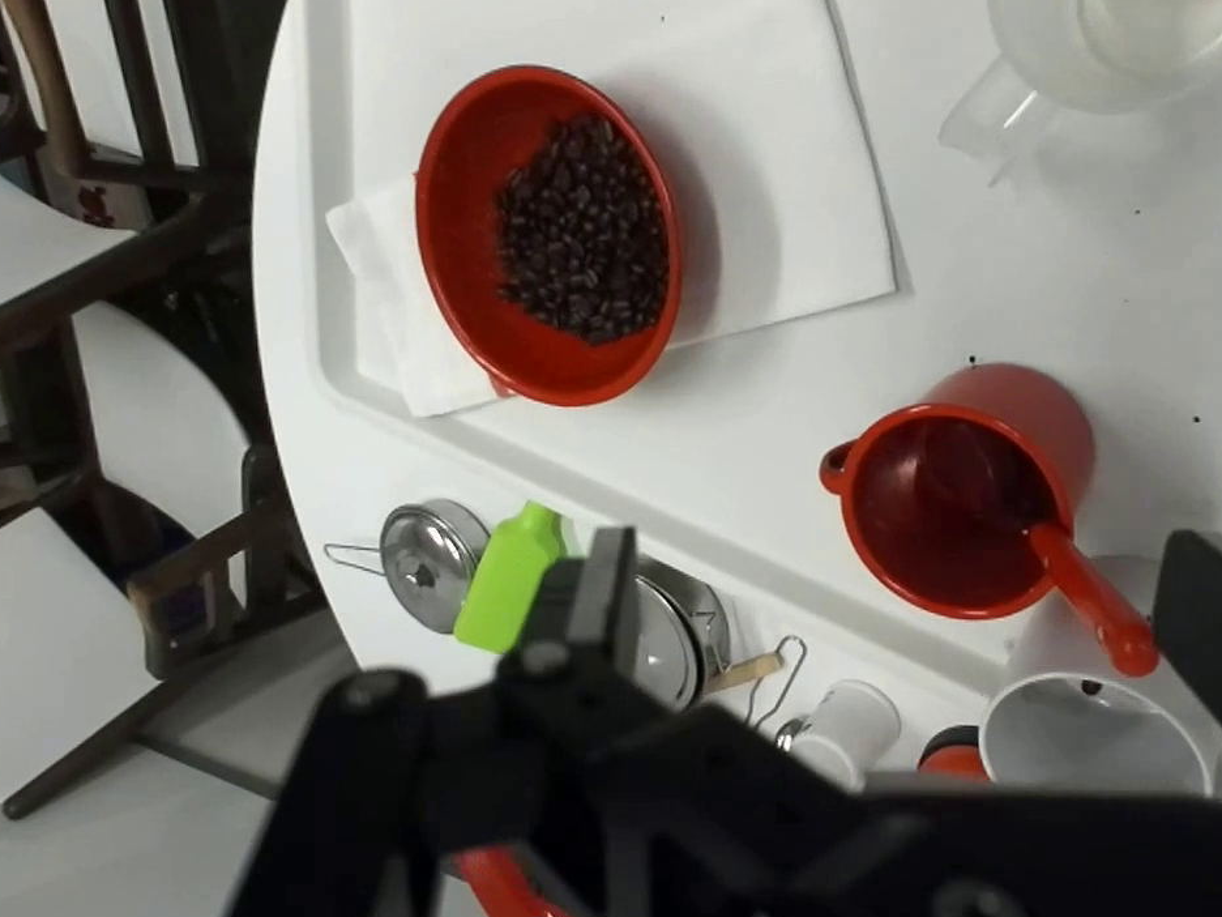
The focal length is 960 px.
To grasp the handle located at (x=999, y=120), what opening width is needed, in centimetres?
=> 3.5 centimetres
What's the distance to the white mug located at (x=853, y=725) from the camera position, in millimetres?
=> 494 millimetres
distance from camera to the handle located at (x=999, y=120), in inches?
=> 15.2 inches
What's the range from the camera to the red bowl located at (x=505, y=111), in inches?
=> 18.4 inches
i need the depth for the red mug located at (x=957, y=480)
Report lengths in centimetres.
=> 43.5 centimetres
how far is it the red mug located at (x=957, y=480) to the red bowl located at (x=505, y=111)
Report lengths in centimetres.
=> 28.0 centimetres
